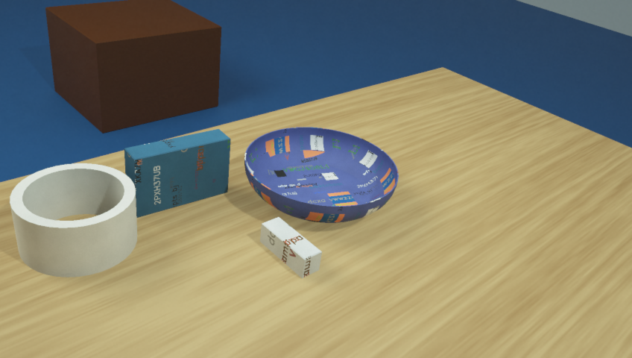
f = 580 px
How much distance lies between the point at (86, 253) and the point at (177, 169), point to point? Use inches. 4.6
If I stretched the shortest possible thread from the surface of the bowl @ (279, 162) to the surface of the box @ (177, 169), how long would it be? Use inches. 0.6
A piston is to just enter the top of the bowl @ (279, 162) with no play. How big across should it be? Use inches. 6.0
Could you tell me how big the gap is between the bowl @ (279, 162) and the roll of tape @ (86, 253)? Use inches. 4.2
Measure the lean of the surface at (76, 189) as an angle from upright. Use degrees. 0
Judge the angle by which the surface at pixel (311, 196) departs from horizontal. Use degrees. 0
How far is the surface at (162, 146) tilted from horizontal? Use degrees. 0
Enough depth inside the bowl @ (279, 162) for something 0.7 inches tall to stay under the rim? yes
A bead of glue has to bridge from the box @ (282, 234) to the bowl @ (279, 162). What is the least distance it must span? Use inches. 0.4
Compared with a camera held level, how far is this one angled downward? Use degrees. 31
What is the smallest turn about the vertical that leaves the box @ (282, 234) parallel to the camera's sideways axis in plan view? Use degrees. 48
